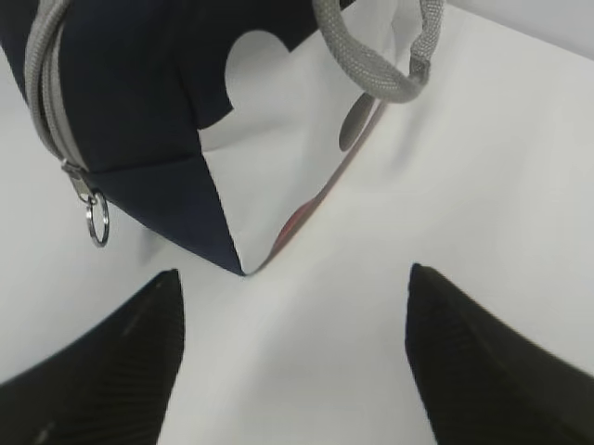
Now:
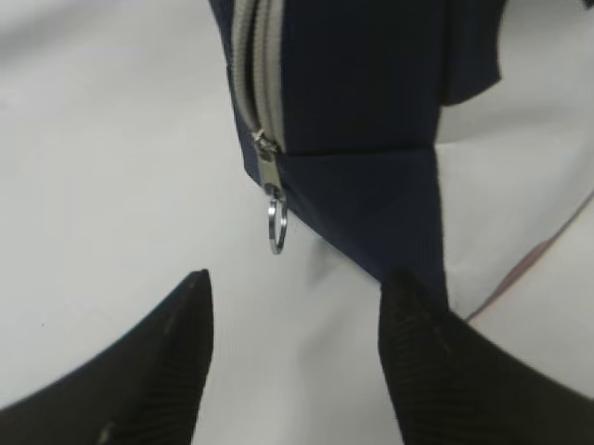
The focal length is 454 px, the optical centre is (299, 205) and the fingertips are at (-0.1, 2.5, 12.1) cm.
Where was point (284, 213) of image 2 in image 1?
[105, 214]
